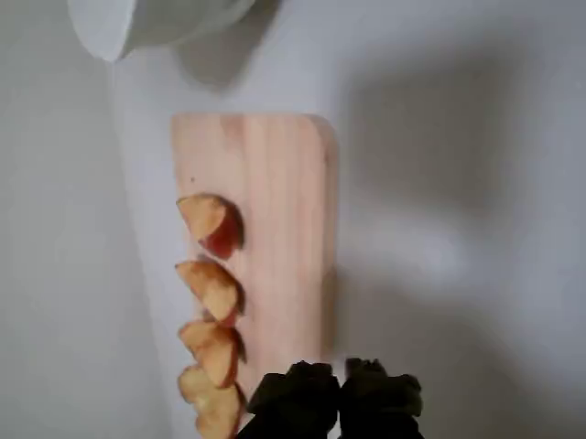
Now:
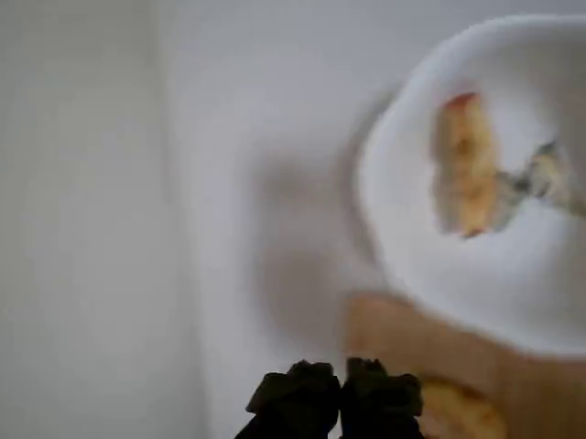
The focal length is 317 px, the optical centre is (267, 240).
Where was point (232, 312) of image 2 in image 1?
[93, 182]
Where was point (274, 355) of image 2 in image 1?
[138, 229]
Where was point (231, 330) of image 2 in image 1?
[94, 200]
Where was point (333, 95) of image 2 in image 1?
out of view
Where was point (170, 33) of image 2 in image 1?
out of view
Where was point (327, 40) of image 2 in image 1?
out of view
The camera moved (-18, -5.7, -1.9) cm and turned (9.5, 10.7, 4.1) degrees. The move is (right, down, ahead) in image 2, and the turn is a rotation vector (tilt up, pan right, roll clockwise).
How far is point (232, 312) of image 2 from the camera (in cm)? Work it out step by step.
In image 1: (93, 182)
Lens distortion: small
Without the rotation = (93, 182) rotated by (-9.5, -10.7, -4.1) degrees = (7, 247)
Disparity in x = 7 − 232 = -225 px
Pixels from centre = 7 − 267 = -260 px
Depth = (focal length × move right − pixels from centre × move ahead) ÷ disparity = (317 × (-18) − (-260) × (-1.9)) ÷ (-225) = (-5706 − 494) ÷ (-225) = -6200 ÷ (-225) = 27.6 cm
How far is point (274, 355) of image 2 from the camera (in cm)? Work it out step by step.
In image 1: (138, 229)
Lens distortion: small
Without the rotation = (138, 229) rotated by (-9.5, -10.7, -4.1) degrees = (62, 296)
Disparity in x = 62 − 274 = -212 px
Pixels from centre = 62 − 267 = -205 px
Depth = (focal length × move right − pixels from centre × move ahead) ÷ disparity = (317 × (-18) − (-205) × (-1.9)) ÷ (-212) = (-5706 − 389.5) ÷ (-212) = -6095.5 ÷ (-212) = 28.8 cm
